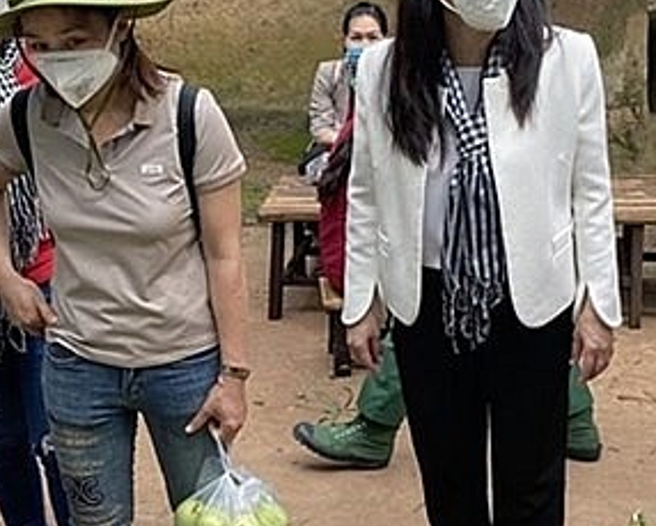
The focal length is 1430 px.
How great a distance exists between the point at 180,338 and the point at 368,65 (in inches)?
28.2

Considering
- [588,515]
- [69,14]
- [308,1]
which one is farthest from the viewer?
[308,1]

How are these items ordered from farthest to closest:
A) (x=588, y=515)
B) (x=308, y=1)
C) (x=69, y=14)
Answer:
(x=308, y=1) > (x=588, y=515) > (x=69, y=14)

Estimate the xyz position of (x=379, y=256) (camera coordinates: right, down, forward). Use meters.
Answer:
(0.11, -0.01, 3.06)

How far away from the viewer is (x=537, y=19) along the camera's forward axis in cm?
293

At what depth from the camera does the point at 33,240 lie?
11.0ft

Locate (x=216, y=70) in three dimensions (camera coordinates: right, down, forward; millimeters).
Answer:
(-652, -1122, 8439)

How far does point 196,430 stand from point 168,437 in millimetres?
73

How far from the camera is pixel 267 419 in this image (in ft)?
17.0

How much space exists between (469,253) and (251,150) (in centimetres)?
547

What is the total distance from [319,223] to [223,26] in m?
3.14

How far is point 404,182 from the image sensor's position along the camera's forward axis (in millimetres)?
2943

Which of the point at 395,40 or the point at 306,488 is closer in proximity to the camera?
the point at 395,40

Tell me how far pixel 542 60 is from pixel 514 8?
12 centimetres

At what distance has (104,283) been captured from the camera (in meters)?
2.76

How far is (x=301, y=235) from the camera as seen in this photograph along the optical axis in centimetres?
642

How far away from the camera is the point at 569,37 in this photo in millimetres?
2953

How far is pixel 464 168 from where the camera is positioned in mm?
2892

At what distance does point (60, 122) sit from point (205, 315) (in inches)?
18.3

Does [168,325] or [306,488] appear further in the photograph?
[306,488]

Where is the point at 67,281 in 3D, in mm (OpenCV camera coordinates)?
(-515, 36, 2821)

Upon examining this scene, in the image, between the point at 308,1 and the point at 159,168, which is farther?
the point at 308,1

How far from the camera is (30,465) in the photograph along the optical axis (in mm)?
3661
